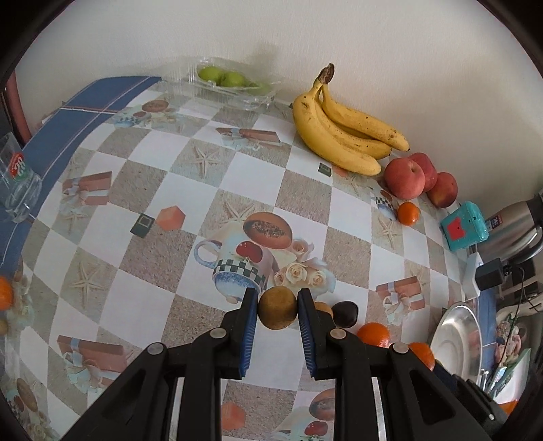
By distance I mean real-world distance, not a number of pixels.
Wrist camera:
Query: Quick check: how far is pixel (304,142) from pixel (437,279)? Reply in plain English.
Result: Looks like 12.3 inches.
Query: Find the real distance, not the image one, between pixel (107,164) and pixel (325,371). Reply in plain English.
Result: My estimate is 11.9 inches.
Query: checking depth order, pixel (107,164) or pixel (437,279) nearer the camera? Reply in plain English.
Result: Looks like pixel (107,164).
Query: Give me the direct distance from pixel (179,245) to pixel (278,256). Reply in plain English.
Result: Just about 3.9 inches.
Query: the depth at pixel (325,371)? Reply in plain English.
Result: I'd say 2.5 inches.
